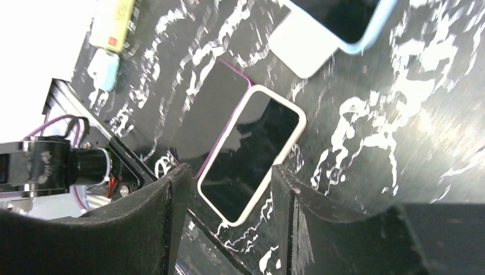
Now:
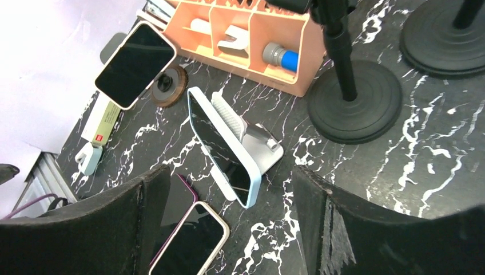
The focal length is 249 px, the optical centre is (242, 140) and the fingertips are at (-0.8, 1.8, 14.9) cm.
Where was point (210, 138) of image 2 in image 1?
out of view
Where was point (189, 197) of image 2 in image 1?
[240, 86]
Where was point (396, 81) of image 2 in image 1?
out of view
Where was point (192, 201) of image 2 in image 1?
[245, 90]
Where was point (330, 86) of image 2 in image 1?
out of view
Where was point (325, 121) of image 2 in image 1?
out of view
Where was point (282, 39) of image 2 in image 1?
out of view
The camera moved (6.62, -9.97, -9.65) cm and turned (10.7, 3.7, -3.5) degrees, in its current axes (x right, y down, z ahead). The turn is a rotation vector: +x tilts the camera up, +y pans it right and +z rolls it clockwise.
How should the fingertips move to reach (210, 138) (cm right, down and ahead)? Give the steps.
In image 1: out of view, so can't triangulate
Depth ≈ 30.0 cm
Right of the camera ≈ -4.0 cm
Down from the camera ≈ -0.1 cm
From the fingertips = (right, down, depth) - fingertips = (-4.0, -0.1, 30.0) - (-0.8, 1.8, 14.9) = (-3.2, -1.9, 15.1) cm
Would closing now pinch that exact spot? no
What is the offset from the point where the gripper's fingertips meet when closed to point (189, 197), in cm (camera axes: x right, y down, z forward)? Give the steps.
In image 1: (240, 86)
Lens distortion: small
Without the rotation = (240, 86) rotated by (-10.7, -3.7, 3.5) degrees = (226, 133)
Disparity in y = 133 - 197 = -64 px
Pixels from centre = 133 - 140 = -7 px
Depth = (focal length × move down - pixels from centre × move ahead) / disparity = (249 × (-9.97) - (-7) × (-9.65)) / (-64) = (-2482.53 - 67.55) / (-64) = -2550.08 / (-64) = 39.8 cm
Right of the camera ≈ -8.7 cm
Down from the camera ≈ 9.2 cm
From the fingertips = (right, down, depth) - fingertips = (-8.7, 9.2, 39.8) - (-0.8, 1.8, 14.9) = (-7.9, 7.4, 24.9) cm
Would closing now pinch that exact spot? no
